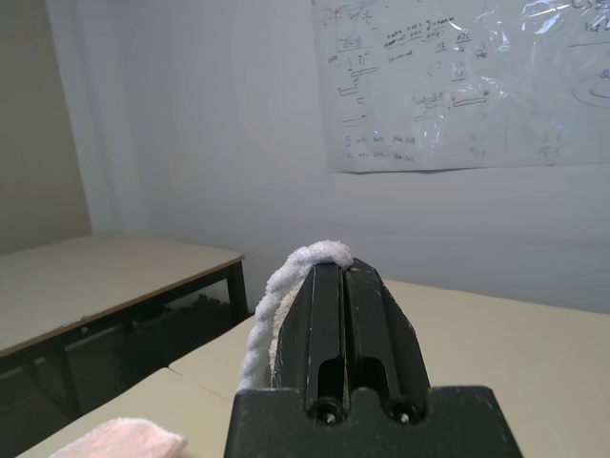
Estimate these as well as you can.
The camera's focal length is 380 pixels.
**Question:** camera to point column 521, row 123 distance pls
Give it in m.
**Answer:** roughly 1.038 m

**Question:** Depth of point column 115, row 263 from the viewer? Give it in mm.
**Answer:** roughly 1458 mm

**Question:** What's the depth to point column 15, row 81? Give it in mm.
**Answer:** roughly 1928 mm

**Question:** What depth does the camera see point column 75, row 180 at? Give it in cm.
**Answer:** roughly 218.8 cm

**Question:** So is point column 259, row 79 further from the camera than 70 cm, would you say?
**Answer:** yep

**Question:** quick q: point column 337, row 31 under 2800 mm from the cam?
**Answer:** yep

